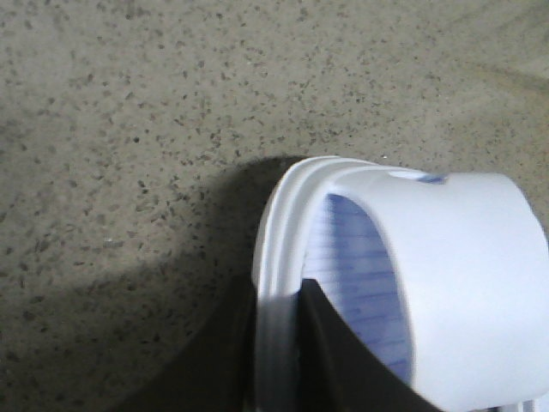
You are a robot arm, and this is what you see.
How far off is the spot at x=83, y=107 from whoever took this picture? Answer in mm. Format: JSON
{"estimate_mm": 135}

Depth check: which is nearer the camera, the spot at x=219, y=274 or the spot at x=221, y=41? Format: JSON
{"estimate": "spot at x=219, y=274"}

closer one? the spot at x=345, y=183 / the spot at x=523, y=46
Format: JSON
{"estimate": "spot at x=345, y=183"}

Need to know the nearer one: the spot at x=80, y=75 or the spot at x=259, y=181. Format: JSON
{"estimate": "spot at x=80, y=75"}

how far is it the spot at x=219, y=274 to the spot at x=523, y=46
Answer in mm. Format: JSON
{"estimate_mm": 368}

